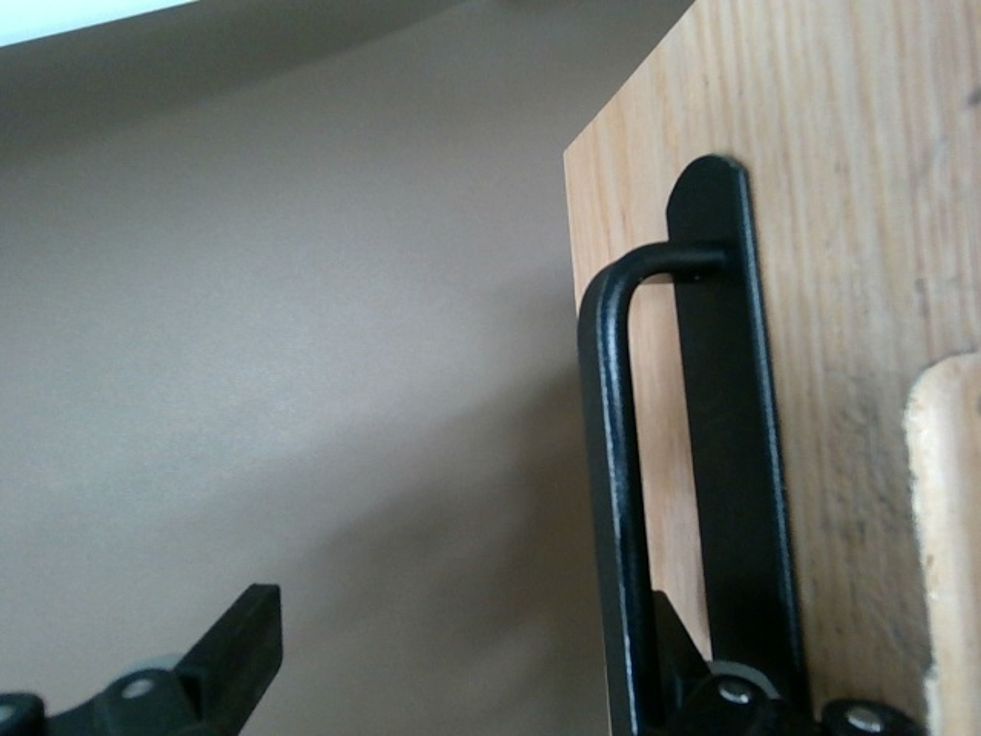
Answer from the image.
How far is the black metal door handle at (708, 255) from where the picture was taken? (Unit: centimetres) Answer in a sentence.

I'd say 13.2 centimetres.

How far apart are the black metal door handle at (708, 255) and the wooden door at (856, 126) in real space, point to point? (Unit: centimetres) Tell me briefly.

~3.6 centimetres

